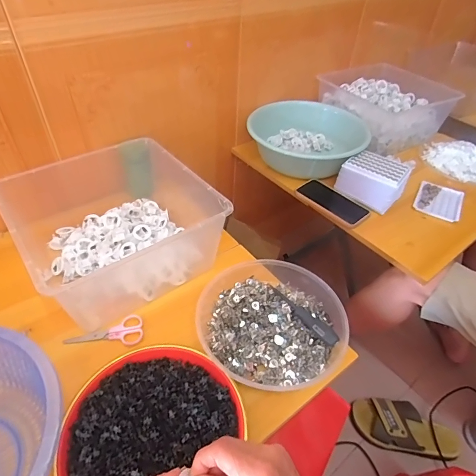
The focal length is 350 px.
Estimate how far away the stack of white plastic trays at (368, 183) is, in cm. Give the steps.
Opposite edges: (342, 164), (402, 194)
Physical size ≈ 15.5 cm
Apparent size = sqrt((402 - 342)^2 + (194 - 164)^2) = 67 px
Distance from the camera = focal length * physical size / apparent size = 350 * 15.5 / 67 = 81.0 cm
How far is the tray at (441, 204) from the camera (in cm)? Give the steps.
Opposite edges: (415, 197), (461, 210)
Physical size ≈ 11.3 cm
Apparent size = sqrt((461 - 415)^2 + (210 - 197)^2) = 48 px
Distance from the camera = focal length * physical size / apparent size = 350 * 11.3 / 48 = 82.4 cm
